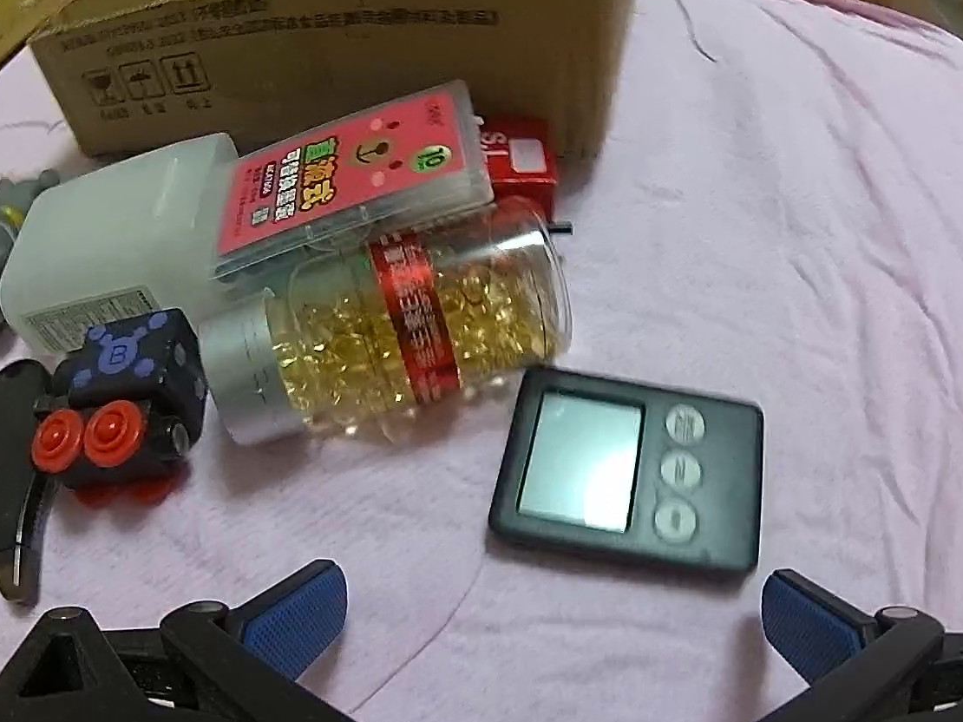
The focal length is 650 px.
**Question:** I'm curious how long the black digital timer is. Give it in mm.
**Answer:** 68 mm

